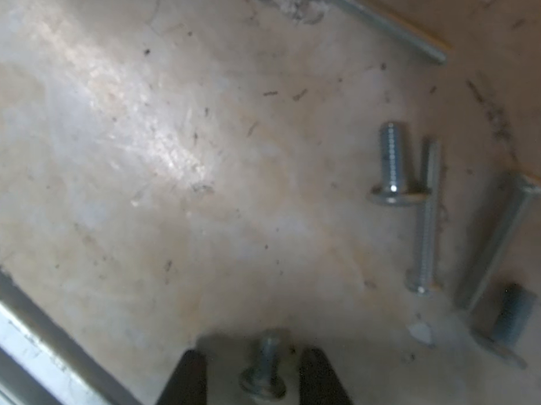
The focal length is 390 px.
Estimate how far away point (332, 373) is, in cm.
8.3
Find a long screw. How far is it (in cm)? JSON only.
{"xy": [419, 284], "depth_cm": 9.0}
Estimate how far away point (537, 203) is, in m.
0.086
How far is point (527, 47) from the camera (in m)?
0.080
